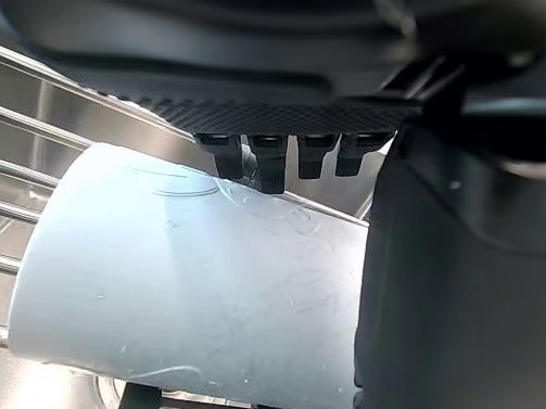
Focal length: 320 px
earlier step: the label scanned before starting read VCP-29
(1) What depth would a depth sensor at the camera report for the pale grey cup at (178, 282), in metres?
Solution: 0.093 m
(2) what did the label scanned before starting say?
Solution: VCP-29
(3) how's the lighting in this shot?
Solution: bright, with some glare
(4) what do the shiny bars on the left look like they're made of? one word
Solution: metal
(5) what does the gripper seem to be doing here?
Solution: handling a cup at a rack
